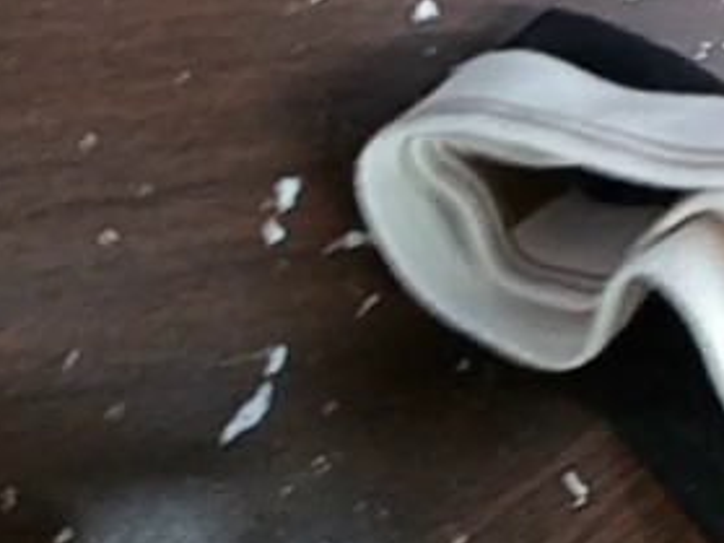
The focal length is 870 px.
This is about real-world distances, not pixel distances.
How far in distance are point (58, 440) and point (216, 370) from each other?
0.092 ft

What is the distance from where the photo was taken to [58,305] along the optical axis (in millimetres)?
125

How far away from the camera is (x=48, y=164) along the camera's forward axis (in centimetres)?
12.7

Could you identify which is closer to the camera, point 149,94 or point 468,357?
point 149,94

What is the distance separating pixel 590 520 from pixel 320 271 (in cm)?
7.9

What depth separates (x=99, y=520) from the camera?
0.406 ft

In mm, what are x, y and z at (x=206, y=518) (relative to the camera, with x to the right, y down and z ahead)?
(-25, 38, 133)

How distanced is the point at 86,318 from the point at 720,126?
0.10 metres

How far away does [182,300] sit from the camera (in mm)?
136

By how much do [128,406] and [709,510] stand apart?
13.0 cm

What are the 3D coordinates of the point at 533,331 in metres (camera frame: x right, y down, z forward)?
(0.027, 0.010, 0.136)

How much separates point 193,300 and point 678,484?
11.6cm

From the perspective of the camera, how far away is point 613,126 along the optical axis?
0.391 feet

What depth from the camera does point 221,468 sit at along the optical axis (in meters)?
0.14

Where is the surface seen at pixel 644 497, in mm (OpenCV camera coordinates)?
(62, 51, 184)

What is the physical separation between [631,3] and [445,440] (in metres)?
0.12

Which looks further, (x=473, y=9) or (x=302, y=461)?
(x=473, y=9)

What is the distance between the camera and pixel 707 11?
222 millimetres

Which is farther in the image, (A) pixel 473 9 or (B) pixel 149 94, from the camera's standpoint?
(A) pixel 473 9

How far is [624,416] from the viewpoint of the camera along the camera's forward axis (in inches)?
7.09

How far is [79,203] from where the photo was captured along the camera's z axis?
0.13 metres
